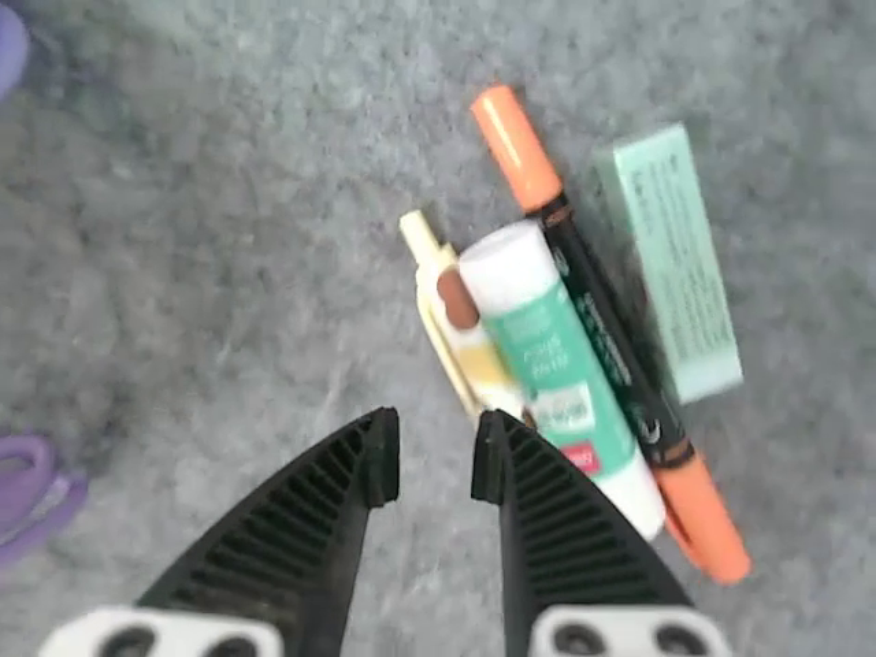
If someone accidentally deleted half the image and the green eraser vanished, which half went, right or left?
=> right
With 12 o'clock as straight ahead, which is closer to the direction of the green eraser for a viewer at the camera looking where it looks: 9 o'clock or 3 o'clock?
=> 3 o'clock
